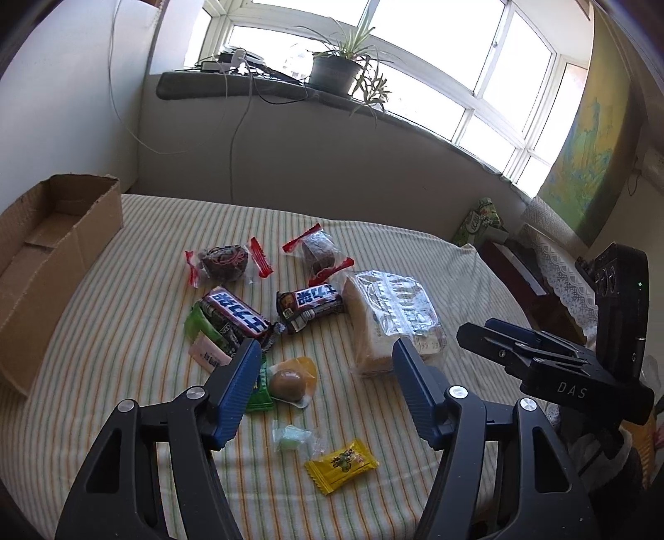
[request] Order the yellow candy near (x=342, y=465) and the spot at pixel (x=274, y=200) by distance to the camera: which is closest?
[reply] The yellow candy near (x=342, y=465)
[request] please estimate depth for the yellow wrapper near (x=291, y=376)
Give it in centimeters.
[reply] ~17.5 centimeters
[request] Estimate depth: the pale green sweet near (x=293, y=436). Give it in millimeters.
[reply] ~143 millimeters
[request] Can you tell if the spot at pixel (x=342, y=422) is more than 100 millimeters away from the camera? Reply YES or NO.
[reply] YES
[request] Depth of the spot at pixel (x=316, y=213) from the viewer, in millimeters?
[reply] ~767 millimeters
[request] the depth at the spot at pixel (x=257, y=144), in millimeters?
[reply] ~587 millimeters
